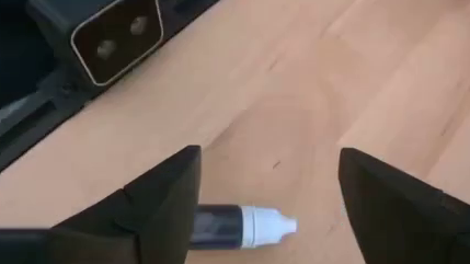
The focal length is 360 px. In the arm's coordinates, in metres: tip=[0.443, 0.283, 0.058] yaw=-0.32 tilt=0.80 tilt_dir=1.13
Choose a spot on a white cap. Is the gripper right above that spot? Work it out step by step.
White cap: pixel (245, 226)
Where the gripper would land: (249, 195)
Gap right in the picture ~ -0.004 m
Gap up in the picture ~ -0.015 m
Picture right, in the arm's axes = (cos(yaw), sin(yaw)) = (cos(-0.32), sin(-0.32)) = (0.949, -0.315)
Picture up, in the arm's axes = (-sin(yaw), cos(yaw)) = (0.315, 0.949)
Move = gap right * picture right + gap up * picture up = -0.004 * (0.949, -0.315) + (-0.015) * (0.315, 0.949) = (-0.009, -0.013) m
New position = tip + move = (0.443, 0.283) + (-0.009, -0.013) = (0.434, 0.270) m
Distance to move = sqrt((-0.009)**2 + (-0.013)**2) = 0.016 m
Lined up (within 0.02 m)? 0.016 < 0.02, so yes
